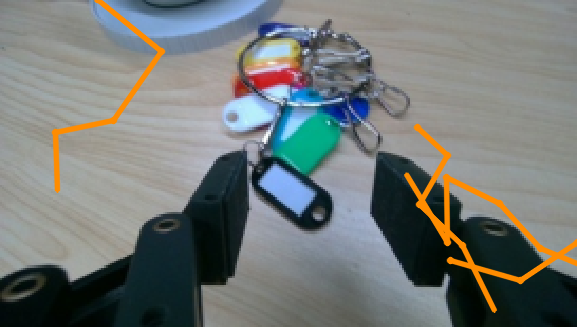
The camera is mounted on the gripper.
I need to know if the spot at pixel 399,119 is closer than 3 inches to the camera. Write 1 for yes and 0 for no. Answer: 0
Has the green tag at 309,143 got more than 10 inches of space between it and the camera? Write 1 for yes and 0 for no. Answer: 0
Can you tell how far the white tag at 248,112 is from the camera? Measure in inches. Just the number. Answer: 6.9
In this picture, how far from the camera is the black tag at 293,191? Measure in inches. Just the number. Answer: 5.8
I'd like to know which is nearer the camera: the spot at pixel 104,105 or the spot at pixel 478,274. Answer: spot at pixel 478,274
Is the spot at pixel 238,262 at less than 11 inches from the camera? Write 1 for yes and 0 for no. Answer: 1
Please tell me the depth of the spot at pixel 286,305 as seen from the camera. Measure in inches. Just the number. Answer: 5.0
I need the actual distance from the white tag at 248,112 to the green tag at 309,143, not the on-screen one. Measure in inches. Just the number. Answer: 1.7
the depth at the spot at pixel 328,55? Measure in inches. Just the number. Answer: 8.2
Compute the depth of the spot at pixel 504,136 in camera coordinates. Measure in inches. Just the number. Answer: 6.5
